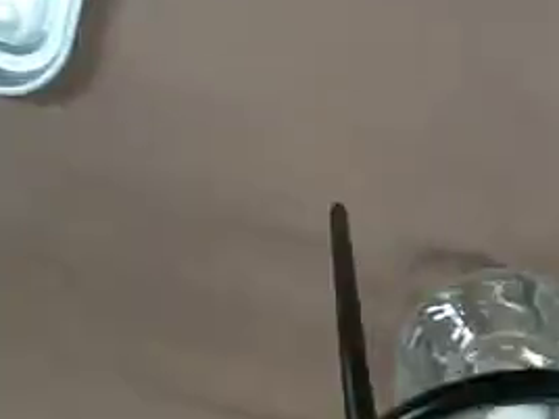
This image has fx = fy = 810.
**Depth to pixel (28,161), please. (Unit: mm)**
342 millimetres.

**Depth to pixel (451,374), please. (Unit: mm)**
285 millimetres.

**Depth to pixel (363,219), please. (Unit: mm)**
326 millimetres.

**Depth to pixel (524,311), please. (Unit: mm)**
293 millimetres.

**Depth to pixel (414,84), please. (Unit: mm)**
315 millimetres.

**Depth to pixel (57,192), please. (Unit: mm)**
342 millimetres.

